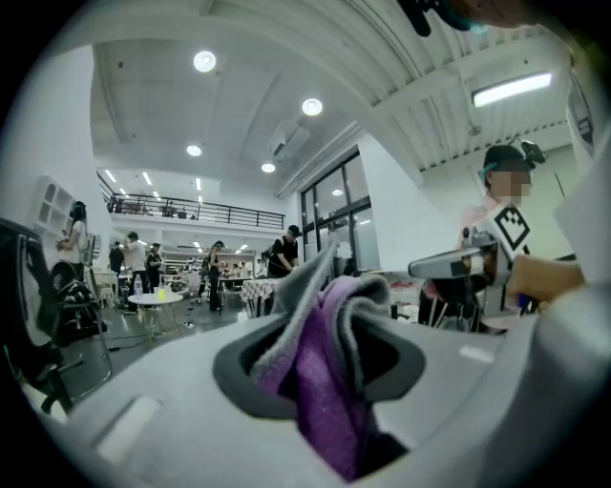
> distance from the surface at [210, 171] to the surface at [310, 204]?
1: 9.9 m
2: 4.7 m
2
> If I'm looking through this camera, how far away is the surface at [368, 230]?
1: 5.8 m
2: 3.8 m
2
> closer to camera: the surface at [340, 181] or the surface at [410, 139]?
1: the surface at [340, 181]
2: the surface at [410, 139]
2
